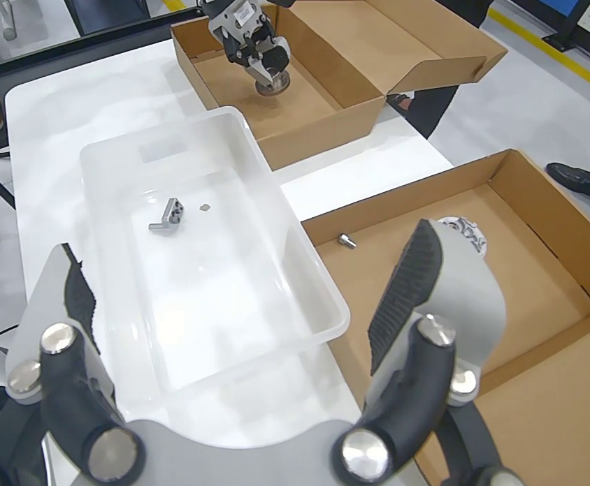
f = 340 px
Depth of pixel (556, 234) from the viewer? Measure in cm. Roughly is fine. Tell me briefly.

Looking through the camera, pixel (556, 234) is about 44 centimetres away.

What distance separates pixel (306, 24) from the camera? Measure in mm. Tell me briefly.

The z-distance from the camera to pixel (306, 24) is 539 millimetres.

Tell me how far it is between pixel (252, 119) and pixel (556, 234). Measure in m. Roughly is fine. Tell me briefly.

Measured point to point, pixel (252, 119) and pixel (556, 234) are 0.44 metres apart.

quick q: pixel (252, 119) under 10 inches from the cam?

No.

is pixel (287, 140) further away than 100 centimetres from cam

No.

